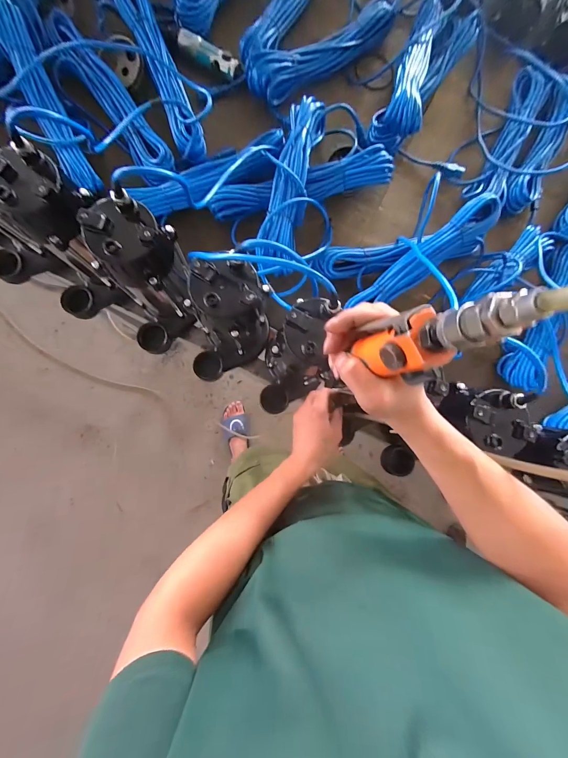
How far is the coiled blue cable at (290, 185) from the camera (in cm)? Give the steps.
Edges: (305, 95), (262, 255)
Physical size ~ 31.3 cm
Size in pixels = sqrt((305 - 262)**2 + (255 - 95)**2) = 166 px
Focal length ~ 300 px
Depth = focal length * physical size / size in pixels = 300 * 31.3 / 166 = 56.6 cm
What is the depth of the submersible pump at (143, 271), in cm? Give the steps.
Edges: (108, 196), (182, 336)
Physical size ~ 24.1 cm
Size in pixels = sqrt((182 - 108)**2 + (336 - 196)**2) = 158 px
Depth = focal length * physical size / size in pixels = 300 * 24.1 / 158 = 45.8 cm
